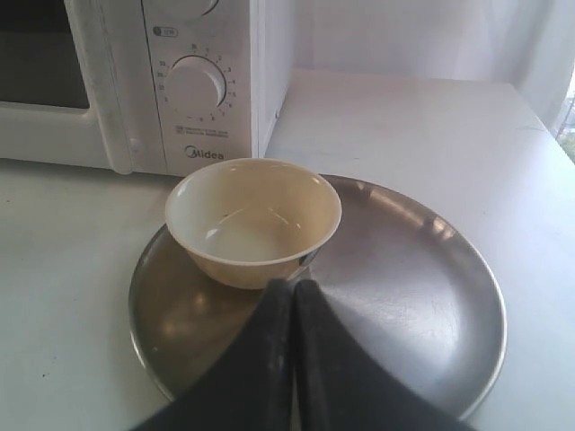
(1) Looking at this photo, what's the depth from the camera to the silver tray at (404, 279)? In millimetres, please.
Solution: 334 mm
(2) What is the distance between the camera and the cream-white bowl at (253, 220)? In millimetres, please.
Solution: 385 mm
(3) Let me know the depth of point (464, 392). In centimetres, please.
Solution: 25.6 cm
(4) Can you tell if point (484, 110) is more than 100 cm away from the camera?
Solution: no
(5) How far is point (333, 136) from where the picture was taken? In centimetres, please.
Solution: 54.7 cm
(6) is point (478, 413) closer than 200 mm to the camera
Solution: no
